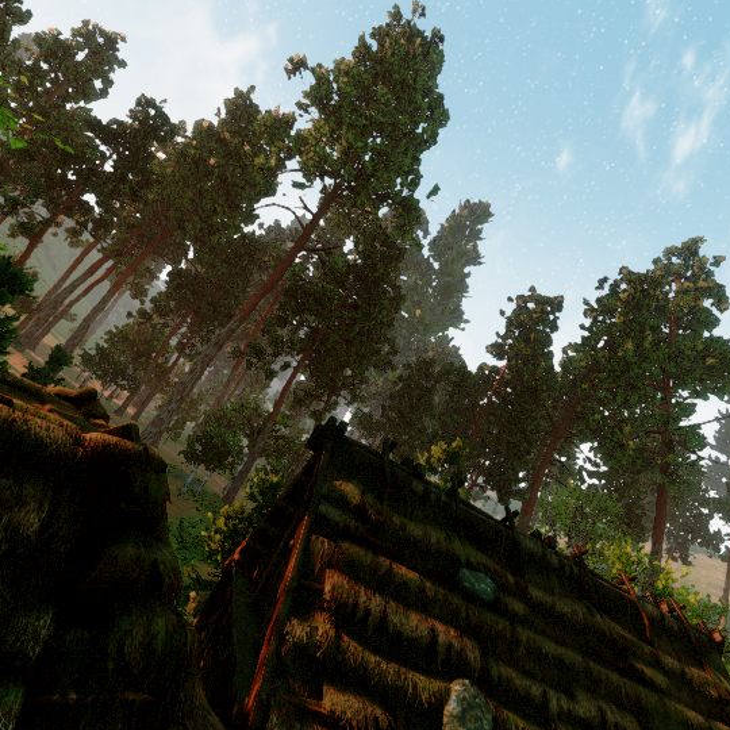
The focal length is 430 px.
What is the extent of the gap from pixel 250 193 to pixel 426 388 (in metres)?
29.2

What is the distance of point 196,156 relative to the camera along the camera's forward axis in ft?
138

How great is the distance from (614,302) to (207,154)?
4929cm

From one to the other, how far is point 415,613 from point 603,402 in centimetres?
4518

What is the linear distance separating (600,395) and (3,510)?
163ft

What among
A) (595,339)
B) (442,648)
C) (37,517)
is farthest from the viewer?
(595,339)

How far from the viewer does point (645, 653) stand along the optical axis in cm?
1008

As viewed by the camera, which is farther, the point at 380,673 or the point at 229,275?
the point at 229,275

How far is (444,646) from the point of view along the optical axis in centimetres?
738

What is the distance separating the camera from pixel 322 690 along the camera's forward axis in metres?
6.15

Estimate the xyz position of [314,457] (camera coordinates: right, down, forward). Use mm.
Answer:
(-1146, 2094, 10097)

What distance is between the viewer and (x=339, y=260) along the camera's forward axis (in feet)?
145

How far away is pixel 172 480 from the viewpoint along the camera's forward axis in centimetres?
3358

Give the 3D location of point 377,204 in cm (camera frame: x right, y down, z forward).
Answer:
(136, -1645, 4333)

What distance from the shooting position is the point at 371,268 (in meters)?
42.1

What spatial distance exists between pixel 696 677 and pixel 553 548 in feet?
14.3

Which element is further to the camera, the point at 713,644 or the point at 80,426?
the point at 713,644

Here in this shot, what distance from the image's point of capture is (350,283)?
44.8 metres

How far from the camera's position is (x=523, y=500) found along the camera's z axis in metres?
51.6

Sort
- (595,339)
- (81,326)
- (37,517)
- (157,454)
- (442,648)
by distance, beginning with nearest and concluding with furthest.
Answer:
(37,517)
(157,454)
(442,648)
(81,326)
(595,339)

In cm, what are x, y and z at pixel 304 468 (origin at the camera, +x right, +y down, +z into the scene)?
(-139, 239, 1031)

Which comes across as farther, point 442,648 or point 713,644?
point 713,644

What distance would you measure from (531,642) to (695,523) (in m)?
79.2
